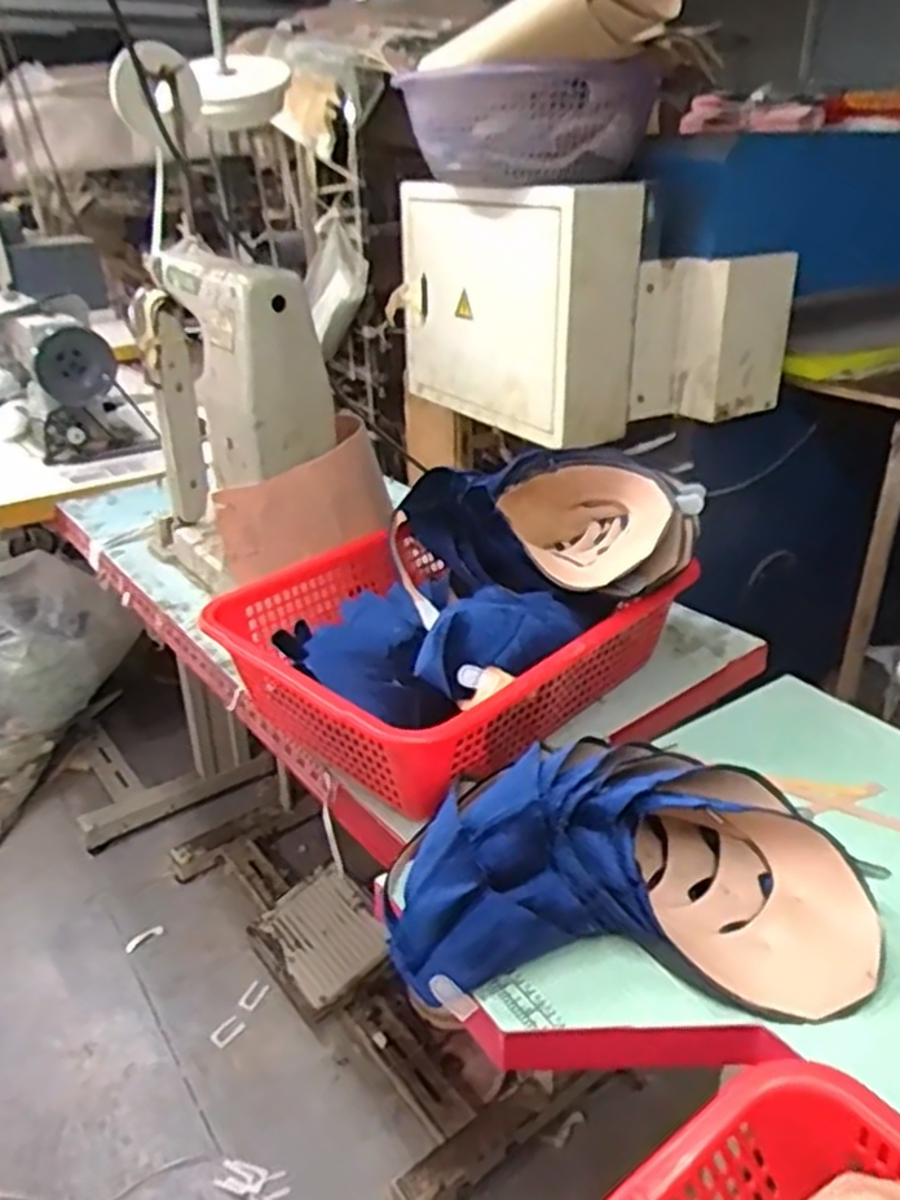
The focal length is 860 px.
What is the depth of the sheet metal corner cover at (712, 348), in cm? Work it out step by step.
Opposite edges: (712, 259), (712, 423)
Actual size ≈ 25.9 cm
Size in pixels = 423 − 259 = 164 px
Depth = focal length × actual size / size in pixels = 860 × 25.9 / 164 = 135.8 cm
